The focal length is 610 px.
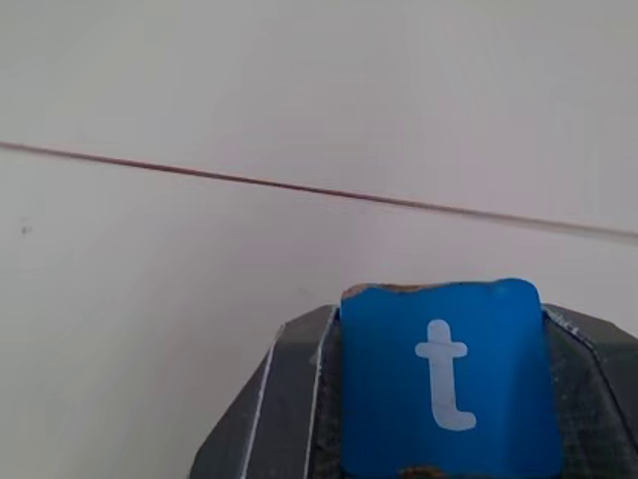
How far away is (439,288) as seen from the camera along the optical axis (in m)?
0.098

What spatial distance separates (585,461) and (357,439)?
0.101 ft

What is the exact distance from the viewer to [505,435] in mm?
83

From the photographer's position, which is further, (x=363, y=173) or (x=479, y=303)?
(x=363, y=173)

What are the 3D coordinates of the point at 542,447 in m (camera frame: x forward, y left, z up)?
(0.081, -0.031, -0.029)

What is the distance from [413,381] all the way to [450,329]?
0.033ft

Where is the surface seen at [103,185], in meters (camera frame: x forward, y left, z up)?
(0.173, 0.061, 0.015)

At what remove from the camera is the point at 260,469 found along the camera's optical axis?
62 millimetres

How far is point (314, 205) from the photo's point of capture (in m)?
0.165

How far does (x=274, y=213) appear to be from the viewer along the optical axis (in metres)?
0.164

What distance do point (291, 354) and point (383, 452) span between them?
0.068 ft

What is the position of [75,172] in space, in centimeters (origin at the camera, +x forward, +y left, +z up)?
(17.7, 7.0, 1.9)

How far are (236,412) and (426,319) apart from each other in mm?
38

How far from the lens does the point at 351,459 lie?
0.276 feet

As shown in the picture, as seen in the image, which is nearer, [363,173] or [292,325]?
[292,325]

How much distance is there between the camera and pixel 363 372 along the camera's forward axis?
0.300ft

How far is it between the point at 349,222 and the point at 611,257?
6.7 centimetres

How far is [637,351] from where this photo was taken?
0.238 ft

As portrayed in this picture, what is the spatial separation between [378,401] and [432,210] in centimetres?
8.2

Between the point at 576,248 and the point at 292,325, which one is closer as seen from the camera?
the point at 292,325

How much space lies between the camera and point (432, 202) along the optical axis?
0.162 meters
